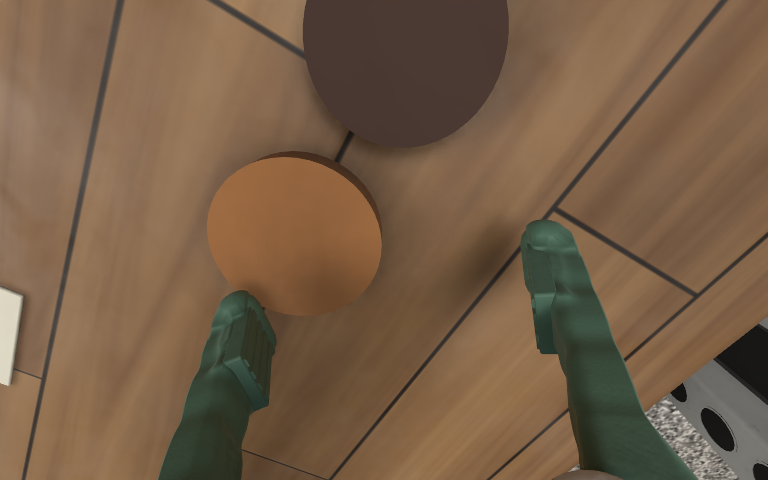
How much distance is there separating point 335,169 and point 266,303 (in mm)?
70

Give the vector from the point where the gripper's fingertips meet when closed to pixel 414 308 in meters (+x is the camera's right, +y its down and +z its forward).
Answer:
(0.013, 0.015, 0.035)

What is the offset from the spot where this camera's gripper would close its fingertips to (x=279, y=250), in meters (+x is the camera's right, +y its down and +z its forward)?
(-0.046, -0.014, 0.008)

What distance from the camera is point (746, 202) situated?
0.144m

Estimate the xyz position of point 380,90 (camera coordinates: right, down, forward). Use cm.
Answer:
(-0.1, -5.1, 11.6)

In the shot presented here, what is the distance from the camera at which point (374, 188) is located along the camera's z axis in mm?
144

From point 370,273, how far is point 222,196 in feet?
0.219

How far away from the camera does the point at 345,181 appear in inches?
5.11

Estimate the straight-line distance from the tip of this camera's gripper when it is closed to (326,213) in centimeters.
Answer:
3.8

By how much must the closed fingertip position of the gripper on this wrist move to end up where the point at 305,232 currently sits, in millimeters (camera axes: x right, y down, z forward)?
(-34, -22, 4)

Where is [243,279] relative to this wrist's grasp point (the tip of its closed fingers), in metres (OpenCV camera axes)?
(-0.063, -0.001, 0.014)

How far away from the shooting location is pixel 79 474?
22.8 cm

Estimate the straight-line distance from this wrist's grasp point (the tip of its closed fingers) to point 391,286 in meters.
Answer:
0.030

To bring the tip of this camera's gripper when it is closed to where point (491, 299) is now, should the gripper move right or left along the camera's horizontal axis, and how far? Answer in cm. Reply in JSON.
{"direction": "right", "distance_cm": 5.1}

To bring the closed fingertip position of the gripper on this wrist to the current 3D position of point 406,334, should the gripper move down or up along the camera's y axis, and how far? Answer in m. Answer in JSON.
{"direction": "down", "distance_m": 0.030}

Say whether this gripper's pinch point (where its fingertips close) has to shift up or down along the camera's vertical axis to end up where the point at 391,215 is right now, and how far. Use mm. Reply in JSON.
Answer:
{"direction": "up", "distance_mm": 29}

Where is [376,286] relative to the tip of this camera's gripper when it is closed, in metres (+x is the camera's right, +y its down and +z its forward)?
(-0.006, 0.004, 0.030)

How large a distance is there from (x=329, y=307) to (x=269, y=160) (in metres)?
0.068

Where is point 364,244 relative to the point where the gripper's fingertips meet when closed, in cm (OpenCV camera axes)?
(-1.0, -1.7, 0.6)

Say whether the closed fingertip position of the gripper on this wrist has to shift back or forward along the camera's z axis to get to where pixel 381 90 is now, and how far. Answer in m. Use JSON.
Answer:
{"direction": "back", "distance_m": 0.019}
